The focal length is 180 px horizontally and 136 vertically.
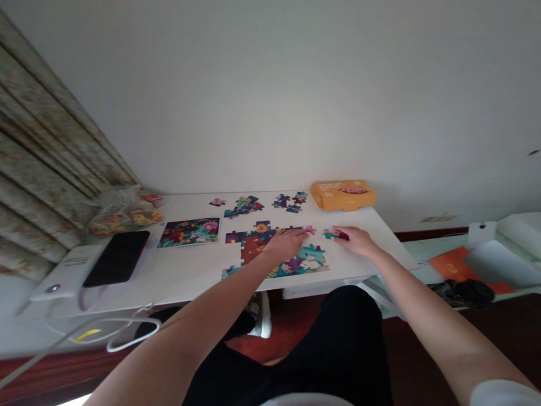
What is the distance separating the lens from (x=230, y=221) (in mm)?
598

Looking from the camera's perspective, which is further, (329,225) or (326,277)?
(329,225)

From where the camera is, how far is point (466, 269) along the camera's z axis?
0.565m

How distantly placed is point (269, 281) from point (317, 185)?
466mm

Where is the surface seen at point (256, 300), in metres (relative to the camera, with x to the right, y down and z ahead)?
(-0.070, 0.682, 0.942)

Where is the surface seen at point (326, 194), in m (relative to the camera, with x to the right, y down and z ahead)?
(0.204, -0.041, 0.619)

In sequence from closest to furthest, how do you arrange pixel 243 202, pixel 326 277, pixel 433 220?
pixel 326 277
pixel 243 202
pixel 433 220

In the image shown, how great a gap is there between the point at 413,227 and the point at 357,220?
850 mm

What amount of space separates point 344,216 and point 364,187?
7.35 inches

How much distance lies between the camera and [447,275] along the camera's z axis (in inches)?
23.79

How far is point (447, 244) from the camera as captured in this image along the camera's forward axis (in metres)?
0.808

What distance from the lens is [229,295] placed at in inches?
12.54

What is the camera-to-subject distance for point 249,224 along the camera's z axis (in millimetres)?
586

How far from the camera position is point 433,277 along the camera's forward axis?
610 millimetres

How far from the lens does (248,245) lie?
20.44 inches

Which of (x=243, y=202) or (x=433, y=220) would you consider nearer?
(x=243, y=202)

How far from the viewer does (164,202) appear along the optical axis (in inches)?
26.33

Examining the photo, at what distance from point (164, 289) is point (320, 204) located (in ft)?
1.702

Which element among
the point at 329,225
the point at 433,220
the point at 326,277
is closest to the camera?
the point at 326,277

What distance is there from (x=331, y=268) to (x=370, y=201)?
37.2 centimetres

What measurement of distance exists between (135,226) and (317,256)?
54.0 cm

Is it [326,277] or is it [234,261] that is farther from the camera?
[234,261]

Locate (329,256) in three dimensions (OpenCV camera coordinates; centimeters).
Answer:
(16.8, 20.2, 47.7)
